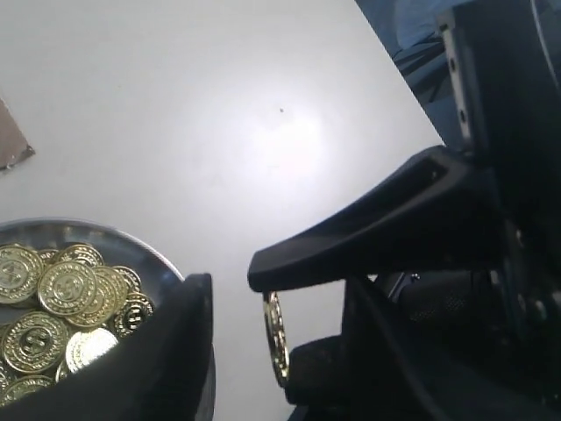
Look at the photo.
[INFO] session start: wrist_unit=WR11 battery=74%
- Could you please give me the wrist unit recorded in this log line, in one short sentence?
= The wrist unit recorded is WR11.
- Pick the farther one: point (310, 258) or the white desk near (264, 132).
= white desk near (264, 132)
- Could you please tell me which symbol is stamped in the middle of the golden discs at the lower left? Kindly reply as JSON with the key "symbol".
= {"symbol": "dollar sign"}
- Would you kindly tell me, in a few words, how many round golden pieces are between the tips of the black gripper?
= Just one.
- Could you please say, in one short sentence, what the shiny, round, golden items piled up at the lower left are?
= They are gold-coloured coins.
